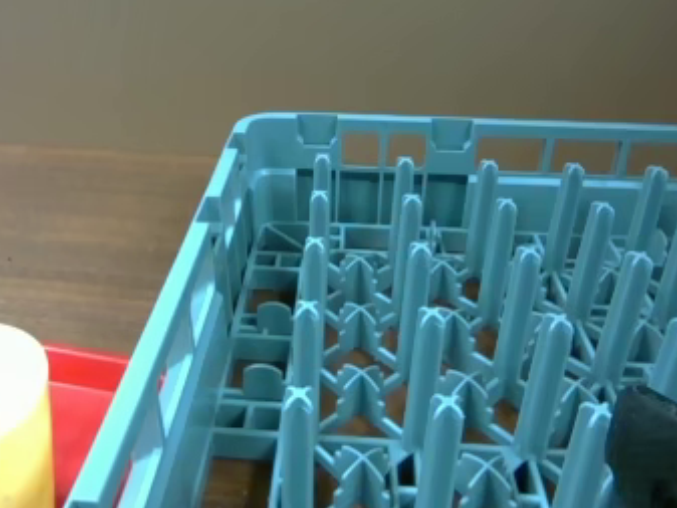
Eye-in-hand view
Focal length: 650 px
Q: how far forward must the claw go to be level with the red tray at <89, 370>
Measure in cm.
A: 21.2
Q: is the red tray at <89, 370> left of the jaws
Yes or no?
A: yes
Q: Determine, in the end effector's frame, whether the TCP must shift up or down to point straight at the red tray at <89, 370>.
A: down
